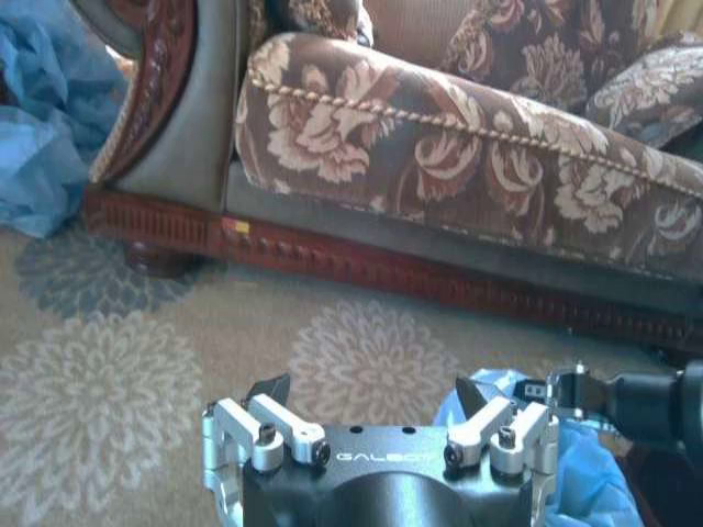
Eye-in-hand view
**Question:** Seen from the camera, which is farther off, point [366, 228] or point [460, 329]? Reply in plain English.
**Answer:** Point [460, 329] is deeper.

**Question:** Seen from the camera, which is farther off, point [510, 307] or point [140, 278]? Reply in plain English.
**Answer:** Point [510, 307] is deeper.

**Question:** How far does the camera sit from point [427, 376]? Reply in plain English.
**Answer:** That's 85.6 centimeters.

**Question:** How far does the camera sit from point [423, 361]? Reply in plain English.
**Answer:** 88.5 centimeters or so.

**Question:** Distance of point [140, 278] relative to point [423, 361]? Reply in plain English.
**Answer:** approx 68.7 centimeters

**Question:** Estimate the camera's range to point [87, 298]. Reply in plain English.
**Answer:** About 73.7 centimeters from the camera.

